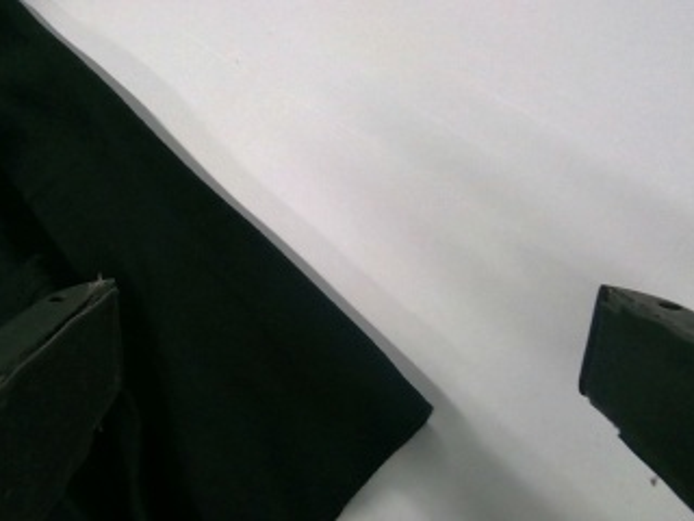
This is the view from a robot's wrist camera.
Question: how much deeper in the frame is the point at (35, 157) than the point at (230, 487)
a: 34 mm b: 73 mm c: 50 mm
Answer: b

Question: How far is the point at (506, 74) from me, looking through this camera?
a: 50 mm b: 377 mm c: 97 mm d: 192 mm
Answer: d

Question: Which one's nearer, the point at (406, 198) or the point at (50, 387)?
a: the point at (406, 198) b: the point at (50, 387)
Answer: b

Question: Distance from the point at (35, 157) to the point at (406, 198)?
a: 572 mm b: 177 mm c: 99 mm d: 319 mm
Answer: b

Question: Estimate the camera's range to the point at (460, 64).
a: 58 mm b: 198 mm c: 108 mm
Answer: b

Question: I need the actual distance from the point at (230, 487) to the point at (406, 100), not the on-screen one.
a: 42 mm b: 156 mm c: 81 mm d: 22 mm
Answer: b

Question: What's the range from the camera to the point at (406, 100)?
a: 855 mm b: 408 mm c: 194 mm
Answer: c

